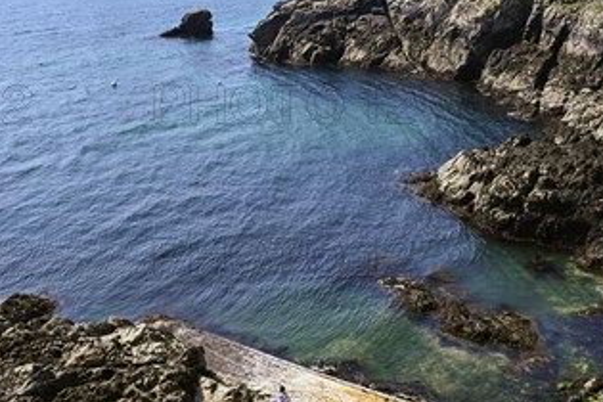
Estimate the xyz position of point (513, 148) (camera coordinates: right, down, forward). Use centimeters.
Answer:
(1378, -341, 4937)

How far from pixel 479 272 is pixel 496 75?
34938 millimetres

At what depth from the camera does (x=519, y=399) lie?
30.1 m

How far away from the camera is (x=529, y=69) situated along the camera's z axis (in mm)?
67124

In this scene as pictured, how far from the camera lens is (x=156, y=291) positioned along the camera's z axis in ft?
137

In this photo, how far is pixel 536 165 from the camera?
44928mm

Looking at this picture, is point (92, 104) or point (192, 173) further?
point (92, 104)

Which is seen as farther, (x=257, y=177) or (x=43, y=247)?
(x=257, y=177)

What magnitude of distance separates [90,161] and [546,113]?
3685 cm

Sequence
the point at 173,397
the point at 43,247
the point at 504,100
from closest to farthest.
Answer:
the point at 173,397 → the point at 43,247 → the point at 504,100

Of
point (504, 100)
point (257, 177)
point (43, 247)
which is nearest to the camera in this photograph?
point (43, 247)

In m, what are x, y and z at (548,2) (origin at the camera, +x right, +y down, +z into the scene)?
(22.64, -18.15, 68.94)

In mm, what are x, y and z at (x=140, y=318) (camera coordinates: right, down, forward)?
(-7981, 5831, 39421)

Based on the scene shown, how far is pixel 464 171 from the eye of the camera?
4857 centimetres

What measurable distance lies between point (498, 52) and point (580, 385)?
47493 mm

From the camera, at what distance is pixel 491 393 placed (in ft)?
101

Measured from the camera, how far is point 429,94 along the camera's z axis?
72.3 meters

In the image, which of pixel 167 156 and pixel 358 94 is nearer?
pixel 167 156

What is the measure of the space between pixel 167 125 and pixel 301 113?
40.2 feet

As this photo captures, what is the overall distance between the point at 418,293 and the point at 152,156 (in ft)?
101

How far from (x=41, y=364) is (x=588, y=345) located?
2259 centimetres

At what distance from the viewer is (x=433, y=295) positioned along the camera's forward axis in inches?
1511

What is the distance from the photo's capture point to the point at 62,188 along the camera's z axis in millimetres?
56234
